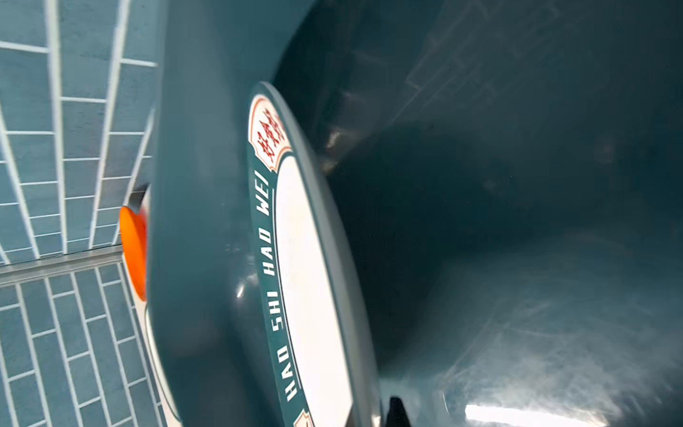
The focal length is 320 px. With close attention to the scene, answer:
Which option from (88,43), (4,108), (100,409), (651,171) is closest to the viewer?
(651,171)

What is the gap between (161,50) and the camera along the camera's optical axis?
13.8 centimetres

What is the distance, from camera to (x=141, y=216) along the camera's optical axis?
22.01 inches

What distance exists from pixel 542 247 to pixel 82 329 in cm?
93.7

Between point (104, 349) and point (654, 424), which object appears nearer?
point (654, 424)

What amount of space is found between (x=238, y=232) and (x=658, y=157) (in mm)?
226

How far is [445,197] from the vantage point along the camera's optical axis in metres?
0.123

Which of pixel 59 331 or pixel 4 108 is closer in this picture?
pixel 4 108

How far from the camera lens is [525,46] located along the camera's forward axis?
99mm

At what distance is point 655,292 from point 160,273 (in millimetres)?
265

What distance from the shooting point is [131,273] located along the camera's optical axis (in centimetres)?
62.0

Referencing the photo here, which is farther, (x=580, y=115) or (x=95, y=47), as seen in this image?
(x=95, y=47)

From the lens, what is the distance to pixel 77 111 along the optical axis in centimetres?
37.1

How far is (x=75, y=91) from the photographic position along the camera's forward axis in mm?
344

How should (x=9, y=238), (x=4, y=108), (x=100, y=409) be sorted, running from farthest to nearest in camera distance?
(x=100, y=409), (x=9, y=238), (x=4, y=108)

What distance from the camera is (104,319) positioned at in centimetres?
78.1

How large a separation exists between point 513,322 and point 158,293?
23.9 centimetres

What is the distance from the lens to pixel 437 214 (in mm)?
126

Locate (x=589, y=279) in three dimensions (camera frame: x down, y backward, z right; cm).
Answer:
(1.9, -9.2, 7.7)

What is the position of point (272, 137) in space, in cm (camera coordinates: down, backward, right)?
(-3.0, -14.4, -2.9)

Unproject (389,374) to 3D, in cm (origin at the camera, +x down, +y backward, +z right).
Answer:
(8.2, -16.9, 2.7)

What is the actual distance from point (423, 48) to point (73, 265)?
916 millimetres

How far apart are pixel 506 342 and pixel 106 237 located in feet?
2.798
